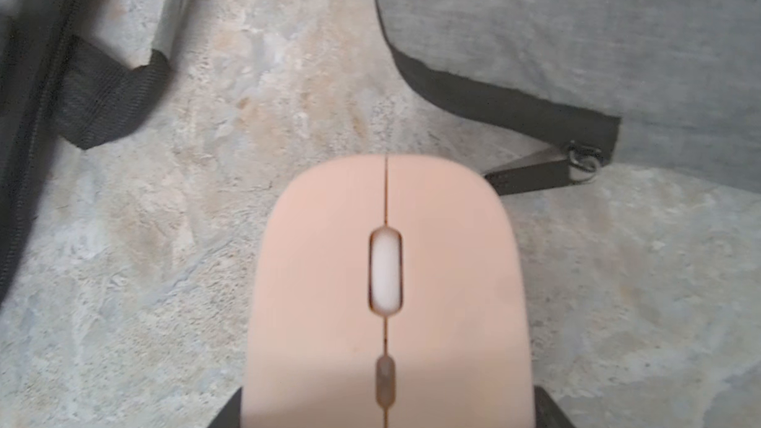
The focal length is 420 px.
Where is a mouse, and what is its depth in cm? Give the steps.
Location: (387, 401)
Edge pixels: (247, 335), (528, 335)
Size in pixels = 528 - 247 = 281 px
Real size ≈ 5.2 cm
Depth = focal length · real size / size in pixels = 420 · 5.2 / 281 = 7.8 cm
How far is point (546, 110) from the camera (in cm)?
11.6
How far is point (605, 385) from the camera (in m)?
0.121
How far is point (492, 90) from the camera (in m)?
0.118
